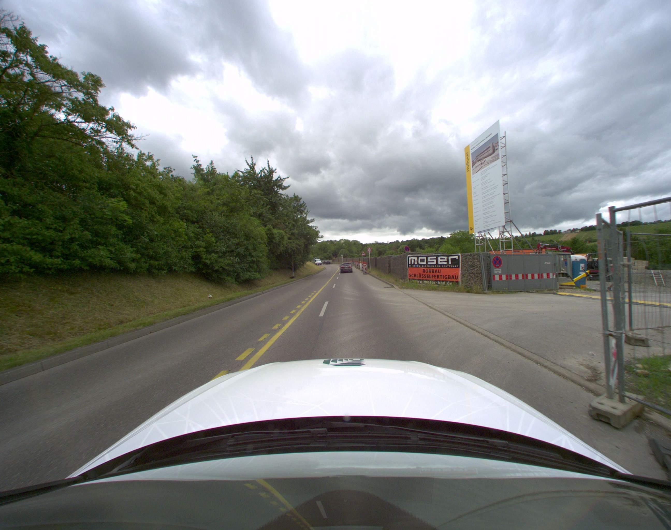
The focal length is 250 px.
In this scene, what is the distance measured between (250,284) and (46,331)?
1138 cm

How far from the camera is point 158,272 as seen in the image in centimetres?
983

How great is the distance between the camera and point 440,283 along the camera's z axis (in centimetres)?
1335

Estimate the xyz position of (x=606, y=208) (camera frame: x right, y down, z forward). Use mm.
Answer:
(2687, -548, 2531)

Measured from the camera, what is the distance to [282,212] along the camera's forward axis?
3117 centimetres

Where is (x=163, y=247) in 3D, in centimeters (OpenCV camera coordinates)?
(-685, -61, 973)

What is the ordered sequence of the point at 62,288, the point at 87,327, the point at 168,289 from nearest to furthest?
the point at 87,327
the point at 62,288
the point at 168,289

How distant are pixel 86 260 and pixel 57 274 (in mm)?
671

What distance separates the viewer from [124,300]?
25.1 ft

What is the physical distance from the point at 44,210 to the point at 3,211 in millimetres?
1772

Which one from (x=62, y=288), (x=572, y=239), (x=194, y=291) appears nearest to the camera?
(x=62, y=288)

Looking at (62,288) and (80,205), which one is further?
(80,205)

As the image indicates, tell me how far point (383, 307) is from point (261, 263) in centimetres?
1095

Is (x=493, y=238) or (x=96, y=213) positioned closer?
(x=96, y=213)

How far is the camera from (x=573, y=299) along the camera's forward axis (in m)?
9.38

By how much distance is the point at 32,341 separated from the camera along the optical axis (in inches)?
191

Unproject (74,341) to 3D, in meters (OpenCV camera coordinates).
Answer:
(-5.24, 1.51, 4.96)

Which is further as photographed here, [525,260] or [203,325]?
[525,260]

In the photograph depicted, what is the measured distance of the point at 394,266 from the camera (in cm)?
2024

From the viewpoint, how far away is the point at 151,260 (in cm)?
964

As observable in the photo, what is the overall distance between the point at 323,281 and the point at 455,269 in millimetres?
11985

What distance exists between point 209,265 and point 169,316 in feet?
20.1

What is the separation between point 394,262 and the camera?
20.3 metres
